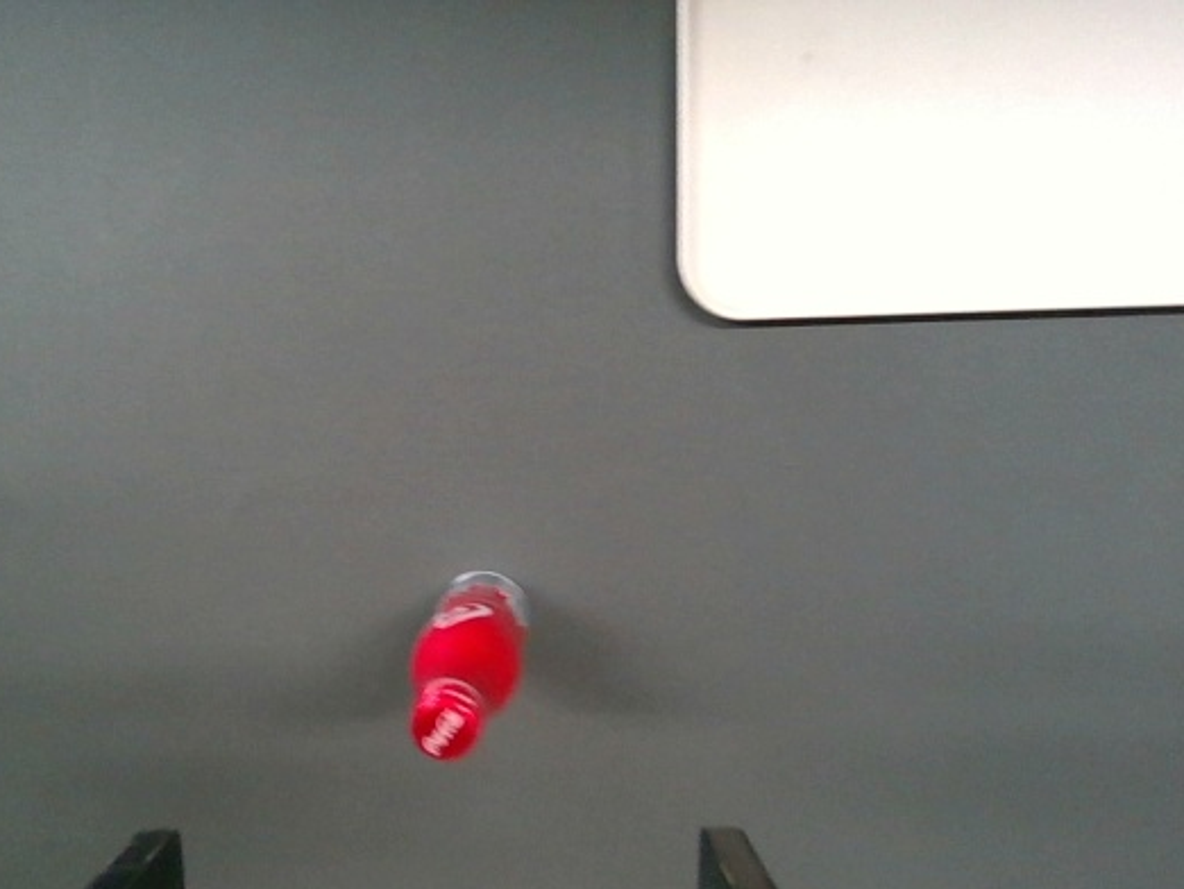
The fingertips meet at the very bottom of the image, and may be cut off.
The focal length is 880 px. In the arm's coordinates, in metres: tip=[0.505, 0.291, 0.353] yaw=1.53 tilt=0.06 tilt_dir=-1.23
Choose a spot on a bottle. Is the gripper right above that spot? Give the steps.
Bottle: pixel (463, 665)
Going straight down, the gripper lands at: (508, 543)
Gap right in the picture ~ -0.015 m
Gap up in the picture ~ -0.033 m
Picture right, in the arm's axes = (cos(yaw), sin(yaw)) = (cos(1.53), sin(1.53)) = (0.041, 0.999)
Picture up, in the arm's axes = (-sin(yaw), cos(yaw)) = (-0.999, 0.041)
Move = gap right * picture right + gap up * picture up = -0.015 * (0.041, 0.999) + (-0.033) * (-0.999, 0.041) = (0.032, -0.016) m
Target = tip + move = (0.505, 0.291) + (0.032, -0.016) = (0.537, 0.275) m
Distance to move = sqrt(0.032**2 + (-0.016)**2) = 0.036 m
Lined up (within 0.02 m)? 0.036 >= 0.02, so no
